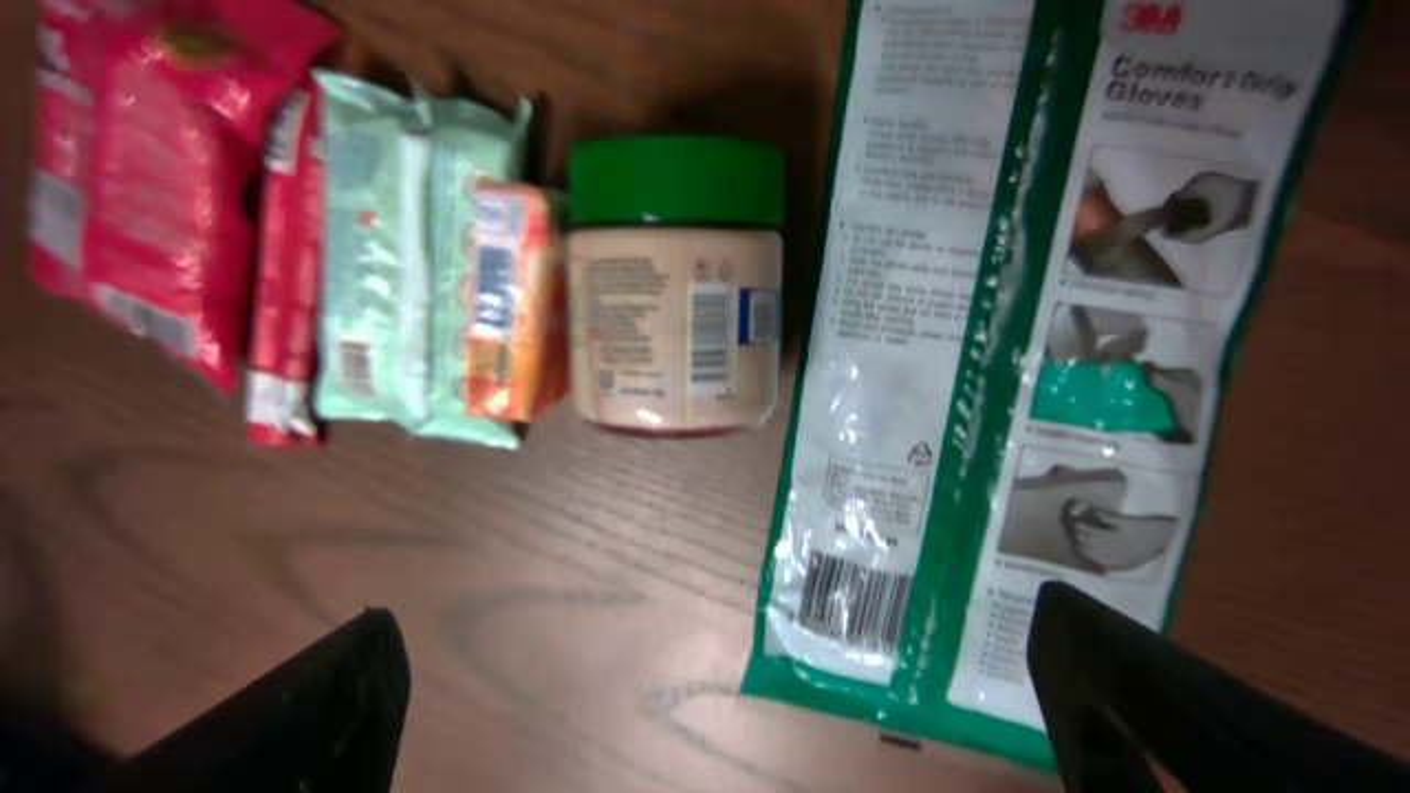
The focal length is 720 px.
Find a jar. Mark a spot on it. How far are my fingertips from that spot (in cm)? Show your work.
Where the fingertips would meet: pixel (696, 655), depth ~ 9.5 cm
Jar: pixel (673, 197), depth ~ 19.3 cm
Forward = object depth - fingertip depth = 19.3 - 9.5 = 9.8 cm
Right of the fingertips ~ -0.7 cm
Down from the fingertips ~ -8.8 cm
Straight-line distance = sqrt(forward**2 + right**2 + down**2) = sqrt(9.8**2 + (-0.7)**2 + (-8.8)**2) = 13.2 cm
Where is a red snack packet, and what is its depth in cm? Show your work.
Position in the image: (291, 221)
Edges: (282, 444), (290, 100)
Span in pixels = sqrt((290 - 282)**2 + (444 - 100)**2) = 344 px
Physical span ~ 14.0 cm
Distance from the camera = focal length * physical span / span in pixels = 720 * 14.0 / 344 = 29.3 cm
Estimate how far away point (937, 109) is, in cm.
22.1
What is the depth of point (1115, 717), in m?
0.077
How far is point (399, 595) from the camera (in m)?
0.320
